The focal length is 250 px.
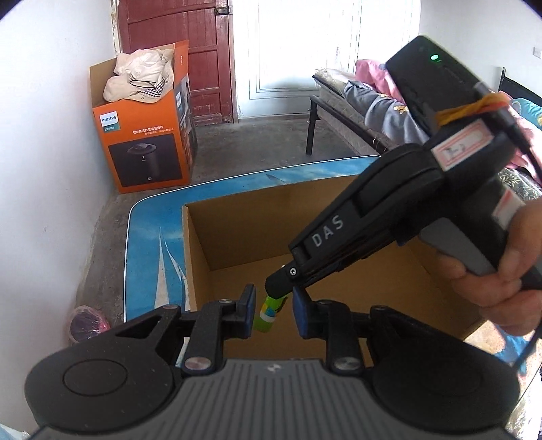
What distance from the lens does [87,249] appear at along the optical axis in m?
0.918

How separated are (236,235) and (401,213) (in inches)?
8.60

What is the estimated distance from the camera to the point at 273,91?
1808 millimetres

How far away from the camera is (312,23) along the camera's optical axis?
56.35 inches

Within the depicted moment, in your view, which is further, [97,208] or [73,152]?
[97,208]

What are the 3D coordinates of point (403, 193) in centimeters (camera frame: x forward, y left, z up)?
(8.6, -4.9, 1.4)

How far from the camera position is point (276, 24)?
1407 mm

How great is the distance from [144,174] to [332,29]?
1.755 meters

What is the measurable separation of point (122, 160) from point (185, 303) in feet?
3.719

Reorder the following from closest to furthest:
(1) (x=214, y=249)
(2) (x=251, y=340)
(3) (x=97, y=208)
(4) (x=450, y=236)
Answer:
(4) (x=450, y=236) < (2) (x=251, y=340) < (1) (x=214, y=249) < (3) (x=97, y=208)

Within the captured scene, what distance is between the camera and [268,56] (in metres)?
1.584

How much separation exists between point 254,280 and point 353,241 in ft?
0.733

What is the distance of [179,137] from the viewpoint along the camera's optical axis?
1.088 meters

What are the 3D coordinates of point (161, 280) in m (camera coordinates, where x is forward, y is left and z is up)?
(0.314, 0.150, -0.065)

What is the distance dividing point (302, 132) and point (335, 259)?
6.045 feet

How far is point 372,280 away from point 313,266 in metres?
0.229

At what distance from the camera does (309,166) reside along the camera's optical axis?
0.521 meters

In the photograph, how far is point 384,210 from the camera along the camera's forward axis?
9.0 centimetres

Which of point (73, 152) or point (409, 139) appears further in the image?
point (73, 152)

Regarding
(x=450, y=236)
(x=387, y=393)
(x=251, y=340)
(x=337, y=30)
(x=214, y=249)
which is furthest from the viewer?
(x=337, y=30)

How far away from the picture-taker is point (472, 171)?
0.078m

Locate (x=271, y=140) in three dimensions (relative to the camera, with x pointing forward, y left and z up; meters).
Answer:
(1.671, 0.012, 0.625)

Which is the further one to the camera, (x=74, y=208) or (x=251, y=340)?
(x=74, y=208)
